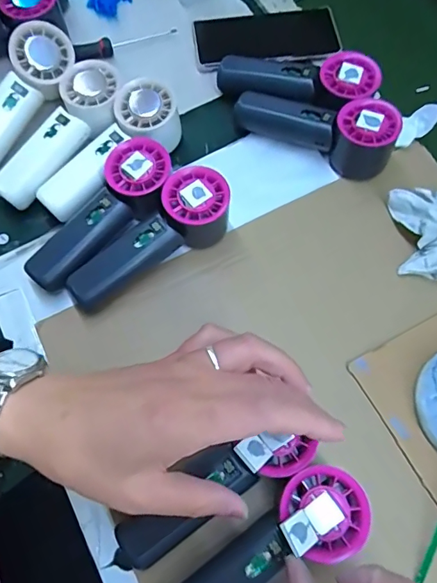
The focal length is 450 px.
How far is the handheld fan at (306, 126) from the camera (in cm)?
43.5
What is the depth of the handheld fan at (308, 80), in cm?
45.4
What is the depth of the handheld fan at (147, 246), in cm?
39.4
